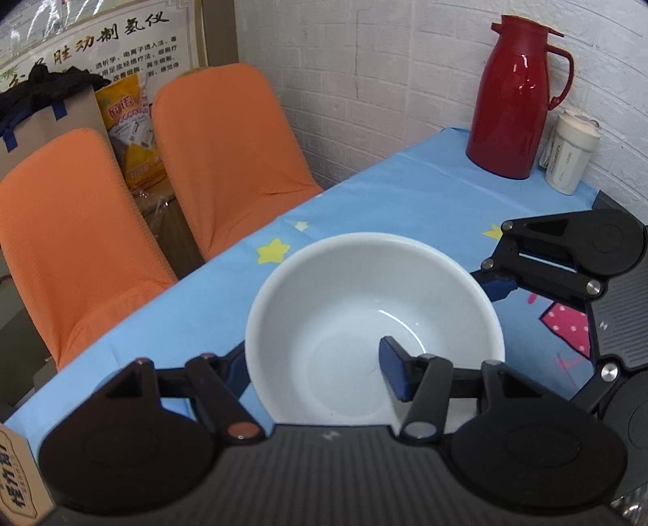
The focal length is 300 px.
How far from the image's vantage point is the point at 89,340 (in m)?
0.489

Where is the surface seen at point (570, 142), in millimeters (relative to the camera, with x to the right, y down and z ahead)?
(397, -214, 356)

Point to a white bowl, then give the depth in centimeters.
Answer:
(374,323), 15.7 centimeters

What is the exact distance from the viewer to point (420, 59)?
53.4cm

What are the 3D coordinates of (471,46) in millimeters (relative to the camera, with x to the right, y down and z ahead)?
(277, -452, 437)

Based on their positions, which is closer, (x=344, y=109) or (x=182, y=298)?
(x=182, y=298)

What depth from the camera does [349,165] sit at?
89.1cm

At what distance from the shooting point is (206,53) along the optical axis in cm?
84.1

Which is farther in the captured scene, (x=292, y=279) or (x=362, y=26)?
(x=362, y=26)

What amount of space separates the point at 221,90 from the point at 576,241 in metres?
0.774

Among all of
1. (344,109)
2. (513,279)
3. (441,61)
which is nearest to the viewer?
(513,279)

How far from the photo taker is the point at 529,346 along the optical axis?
9.16 inches

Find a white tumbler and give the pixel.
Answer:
[571, 155]

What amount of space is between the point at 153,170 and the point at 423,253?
3.244 feet

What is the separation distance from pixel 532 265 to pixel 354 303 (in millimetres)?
92

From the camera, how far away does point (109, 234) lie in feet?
1.630

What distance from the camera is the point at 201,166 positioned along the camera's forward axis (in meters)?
0.633

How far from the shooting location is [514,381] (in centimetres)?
7.7

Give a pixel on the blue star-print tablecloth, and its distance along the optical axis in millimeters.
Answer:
(405, 194), 398 millimeters

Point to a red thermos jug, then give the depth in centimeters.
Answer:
[518, 96], 35.7 centimeters

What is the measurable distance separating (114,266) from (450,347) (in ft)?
2.167
